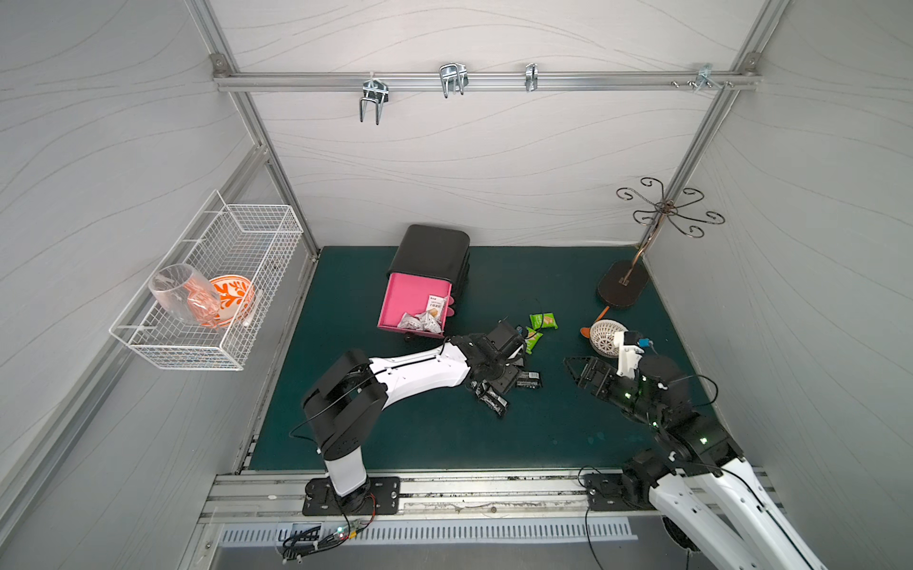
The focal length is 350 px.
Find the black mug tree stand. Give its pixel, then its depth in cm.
(624, 284), 112.3 cm
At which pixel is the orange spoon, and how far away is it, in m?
(585, 332), 1.006 m
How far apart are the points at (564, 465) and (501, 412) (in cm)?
18.0
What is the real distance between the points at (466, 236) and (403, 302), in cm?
27.8
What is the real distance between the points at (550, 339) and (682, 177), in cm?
62.1
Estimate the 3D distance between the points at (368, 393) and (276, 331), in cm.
78.1
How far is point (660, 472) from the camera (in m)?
0.655
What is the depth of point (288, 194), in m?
1.062
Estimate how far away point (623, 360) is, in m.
0.664
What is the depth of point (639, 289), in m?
1.104
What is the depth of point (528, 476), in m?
0.787
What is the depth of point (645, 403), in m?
0.593
